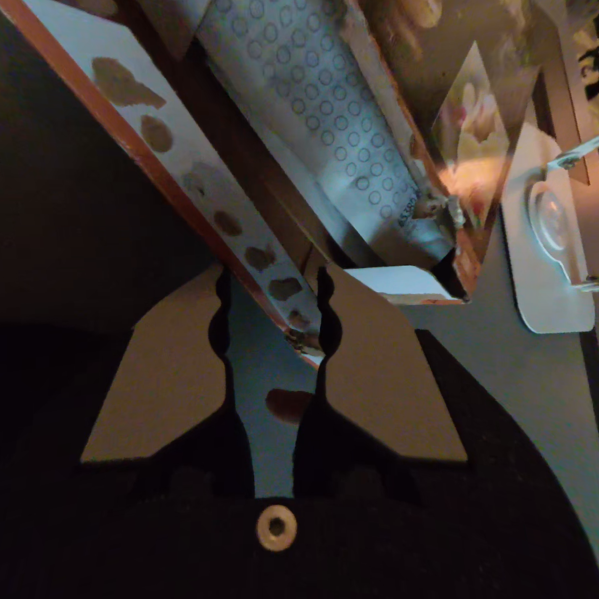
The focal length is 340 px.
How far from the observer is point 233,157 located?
0.108 m

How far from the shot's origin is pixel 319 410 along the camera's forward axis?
0.076 meters

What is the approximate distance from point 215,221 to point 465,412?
89mm

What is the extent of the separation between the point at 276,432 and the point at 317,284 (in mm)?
77

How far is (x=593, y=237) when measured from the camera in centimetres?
44.3

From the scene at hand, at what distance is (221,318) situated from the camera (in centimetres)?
9.8

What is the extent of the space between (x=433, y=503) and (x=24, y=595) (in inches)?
2.33

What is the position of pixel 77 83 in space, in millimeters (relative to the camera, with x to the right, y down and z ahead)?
(-59, -57, 85)

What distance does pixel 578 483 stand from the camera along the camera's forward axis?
1.048 feet

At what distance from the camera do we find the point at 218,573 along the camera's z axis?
0.147 feet

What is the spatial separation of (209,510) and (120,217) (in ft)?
0.405

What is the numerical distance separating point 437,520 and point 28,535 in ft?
0.203

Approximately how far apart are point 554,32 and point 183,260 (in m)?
0.642

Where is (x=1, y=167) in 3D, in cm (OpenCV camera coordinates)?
(-10.8, -4.8, 11.5)

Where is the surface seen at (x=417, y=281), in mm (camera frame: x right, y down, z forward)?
(50, -8, 148)

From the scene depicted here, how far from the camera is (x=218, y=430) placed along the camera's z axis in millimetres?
69

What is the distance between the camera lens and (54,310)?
4.65 inches

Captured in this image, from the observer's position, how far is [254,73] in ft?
0.352
